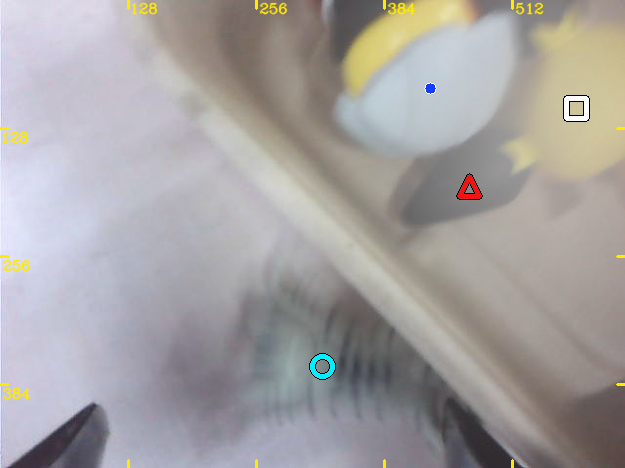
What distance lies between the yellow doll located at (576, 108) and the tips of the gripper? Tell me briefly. Approximately 3.4 inches.
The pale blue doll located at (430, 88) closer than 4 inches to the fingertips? Yep.
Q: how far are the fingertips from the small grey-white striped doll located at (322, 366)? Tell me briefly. Roughly 0.9 inches.
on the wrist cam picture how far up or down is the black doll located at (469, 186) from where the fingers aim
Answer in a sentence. The black doll located at (469, 186) is 1.4 inches up.
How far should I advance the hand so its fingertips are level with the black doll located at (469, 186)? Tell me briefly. 1.3 inches in the pointing direction.
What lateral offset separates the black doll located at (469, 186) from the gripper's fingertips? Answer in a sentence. That's 1.7 inches right.
